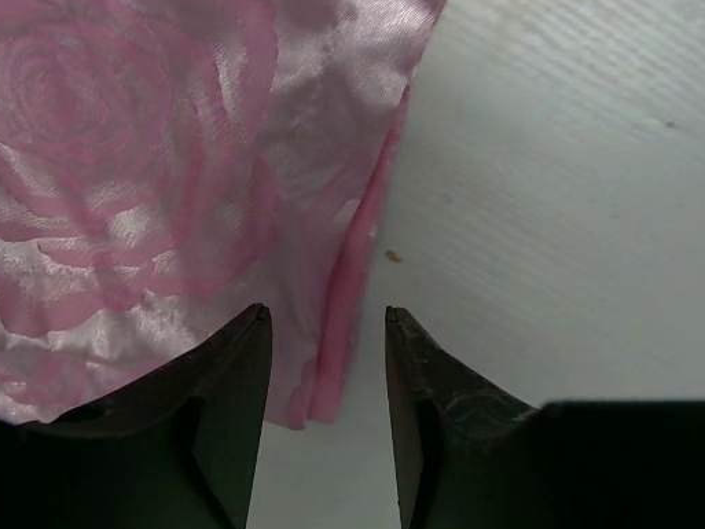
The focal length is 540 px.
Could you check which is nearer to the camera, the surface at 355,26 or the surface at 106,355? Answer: The surface at 355,26.
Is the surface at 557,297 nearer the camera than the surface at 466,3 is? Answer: Nope.
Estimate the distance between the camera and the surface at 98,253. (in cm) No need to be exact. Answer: About 21 centimetres.
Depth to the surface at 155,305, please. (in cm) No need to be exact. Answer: About 22 centimetres.
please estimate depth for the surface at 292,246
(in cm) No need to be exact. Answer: About 20 centimetres.
